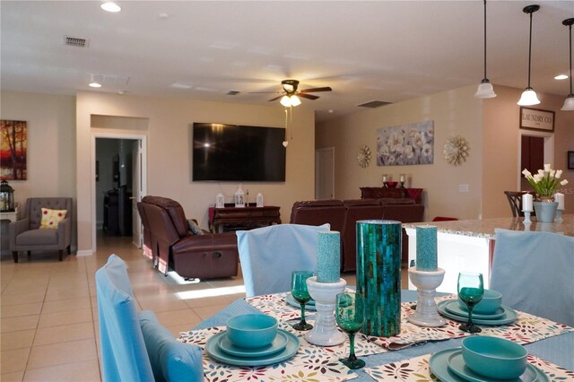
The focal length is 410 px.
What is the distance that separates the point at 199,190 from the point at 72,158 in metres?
2.25

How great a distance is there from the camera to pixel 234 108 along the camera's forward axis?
308 inches

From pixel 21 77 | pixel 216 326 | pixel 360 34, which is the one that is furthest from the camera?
pixel 21 77

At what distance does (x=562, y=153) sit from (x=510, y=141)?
1.43 meters

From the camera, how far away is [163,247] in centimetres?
508

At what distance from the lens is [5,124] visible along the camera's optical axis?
21.8 feet

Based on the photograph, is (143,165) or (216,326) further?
(143,165)

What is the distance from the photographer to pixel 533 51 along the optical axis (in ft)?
15.6

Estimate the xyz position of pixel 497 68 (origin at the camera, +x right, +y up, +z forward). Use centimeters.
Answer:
(284, 165, 548)

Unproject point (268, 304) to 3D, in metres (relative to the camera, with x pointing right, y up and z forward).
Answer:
(-0.07, -0.43, 1.54)

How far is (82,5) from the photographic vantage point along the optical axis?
11.6 feet

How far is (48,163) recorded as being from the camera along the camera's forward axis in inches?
275

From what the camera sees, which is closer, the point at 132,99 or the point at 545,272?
the point at 545,272

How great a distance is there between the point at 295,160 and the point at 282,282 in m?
6.49

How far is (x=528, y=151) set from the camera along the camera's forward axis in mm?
7738

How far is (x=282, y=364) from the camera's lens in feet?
3.36

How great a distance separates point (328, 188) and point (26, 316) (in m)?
7.36

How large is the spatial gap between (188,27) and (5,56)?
2618mm

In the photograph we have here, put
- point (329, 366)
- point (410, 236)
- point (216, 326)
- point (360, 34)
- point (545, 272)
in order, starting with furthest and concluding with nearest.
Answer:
point (360, 34) → point (410, 236) → point (545, 272) → point (216, 326) → point (329, 366)

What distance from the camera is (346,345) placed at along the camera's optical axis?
1.13 m

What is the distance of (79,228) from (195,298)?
3.66m

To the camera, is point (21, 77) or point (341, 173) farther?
point (341, 173)

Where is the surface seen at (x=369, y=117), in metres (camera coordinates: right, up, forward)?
(1.73, 1.54, 8.54)
